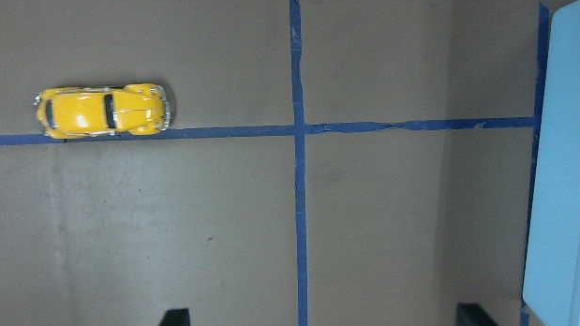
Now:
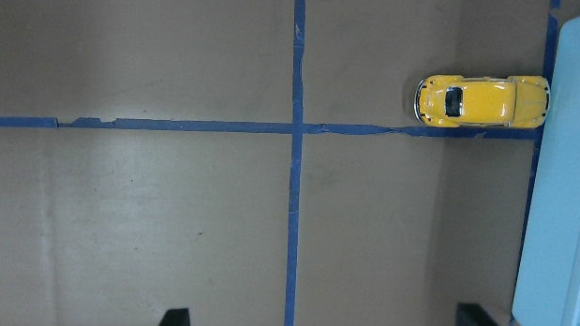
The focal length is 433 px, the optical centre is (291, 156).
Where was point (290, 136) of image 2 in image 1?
[292, 137]
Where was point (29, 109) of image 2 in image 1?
[36, 126]
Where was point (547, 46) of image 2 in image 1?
[540, 34]
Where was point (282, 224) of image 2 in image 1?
[290, 224]
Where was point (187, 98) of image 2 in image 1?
[190, 107]
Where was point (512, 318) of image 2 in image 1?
[523, 304]
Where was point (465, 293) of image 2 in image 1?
[474, 282]
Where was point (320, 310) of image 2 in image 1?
[333, 307]
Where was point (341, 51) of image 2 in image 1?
[338, 51]
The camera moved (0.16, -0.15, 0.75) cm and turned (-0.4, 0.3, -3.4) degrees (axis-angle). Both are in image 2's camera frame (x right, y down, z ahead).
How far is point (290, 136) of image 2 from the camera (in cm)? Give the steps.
In image 1: (292, 137)
Lens distortion: small
Corrected for the turn = (292, 137) rotated by (0.4, -0.3, 3.4) degrees = (291, 134)
Parallax in y = 134 − 136 = -2 px, too small to triangulate
Estimated depth ≈ 42.3 cm
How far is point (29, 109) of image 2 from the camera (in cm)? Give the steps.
In image 1: (36, 126)
Lens distortion: small
Corrected for the turn = (36, 126) rotated by (0.4, -0.3, 3.4) degrees = (35, 108)
Parallax in x = 35 − 29 = 6 px, too small to triangulate
Estimated depth ≈ 41.5 cm
